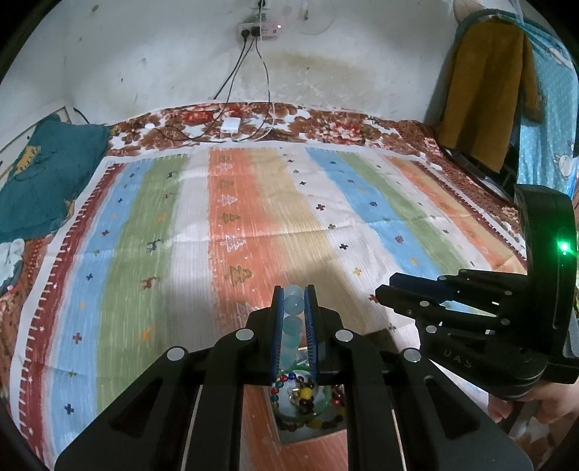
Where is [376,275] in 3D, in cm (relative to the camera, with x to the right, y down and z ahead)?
(14.3, 6.1, 35.9)

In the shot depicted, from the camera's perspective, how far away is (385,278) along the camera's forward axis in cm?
35.6

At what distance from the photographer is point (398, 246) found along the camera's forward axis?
0.424 metres

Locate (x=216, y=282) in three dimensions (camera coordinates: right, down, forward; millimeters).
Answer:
(-112, 63, 308)

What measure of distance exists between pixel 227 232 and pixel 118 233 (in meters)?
0.229

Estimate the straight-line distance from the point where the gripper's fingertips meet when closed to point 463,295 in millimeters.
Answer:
137

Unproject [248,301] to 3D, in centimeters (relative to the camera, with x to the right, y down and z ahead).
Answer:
(-6.1, 8.5, 29.4)

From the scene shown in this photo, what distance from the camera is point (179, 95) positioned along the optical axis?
748 mm

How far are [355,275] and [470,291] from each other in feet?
0.745

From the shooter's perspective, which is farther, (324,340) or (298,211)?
(298,211)

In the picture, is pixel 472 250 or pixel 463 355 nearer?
pixel 463 355

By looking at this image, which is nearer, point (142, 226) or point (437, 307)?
point (437, 307)

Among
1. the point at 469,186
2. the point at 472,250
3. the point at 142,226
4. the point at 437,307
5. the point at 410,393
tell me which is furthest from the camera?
the point at 469,186

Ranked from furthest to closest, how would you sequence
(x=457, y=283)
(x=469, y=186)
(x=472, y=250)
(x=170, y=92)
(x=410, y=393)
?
(x=469, y=186) → (x=170, y=92) → (x=472, y=250) → (x=457, y=283) → (x=410, y=393)

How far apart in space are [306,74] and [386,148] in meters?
0.516

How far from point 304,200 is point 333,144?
439 mm

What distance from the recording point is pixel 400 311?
0.478ft

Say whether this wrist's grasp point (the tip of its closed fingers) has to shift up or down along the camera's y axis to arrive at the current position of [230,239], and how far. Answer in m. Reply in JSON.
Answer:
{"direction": "up", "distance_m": 0.035}

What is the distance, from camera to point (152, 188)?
45.7 cm

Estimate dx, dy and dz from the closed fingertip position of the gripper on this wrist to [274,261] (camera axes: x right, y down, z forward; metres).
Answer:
(-0.030, 0.001, 0.225)

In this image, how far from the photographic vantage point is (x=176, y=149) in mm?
620

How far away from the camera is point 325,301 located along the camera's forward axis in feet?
1.023

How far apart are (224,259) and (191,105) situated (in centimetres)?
84.6

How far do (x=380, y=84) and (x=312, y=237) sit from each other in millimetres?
1075

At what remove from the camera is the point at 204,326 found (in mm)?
254

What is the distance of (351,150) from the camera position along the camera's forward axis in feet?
2.609

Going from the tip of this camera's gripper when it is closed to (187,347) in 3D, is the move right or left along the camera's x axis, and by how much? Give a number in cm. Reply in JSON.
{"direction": "left", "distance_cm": 12.8}
